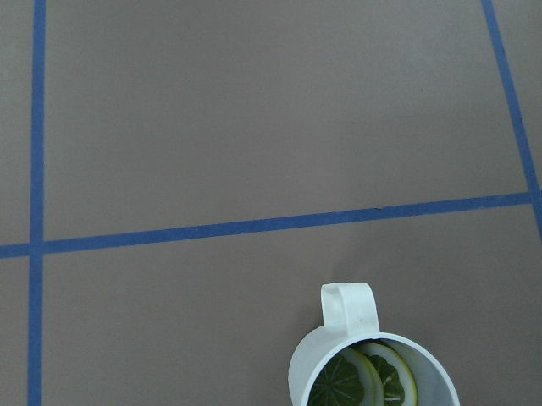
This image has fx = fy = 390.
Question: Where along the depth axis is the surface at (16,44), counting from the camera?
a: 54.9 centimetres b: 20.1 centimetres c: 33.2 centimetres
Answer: c

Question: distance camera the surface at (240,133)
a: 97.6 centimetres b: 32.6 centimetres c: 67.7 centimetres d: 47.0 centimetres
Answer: b

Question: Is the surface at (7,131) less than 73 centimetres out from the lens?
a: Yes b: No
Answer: a

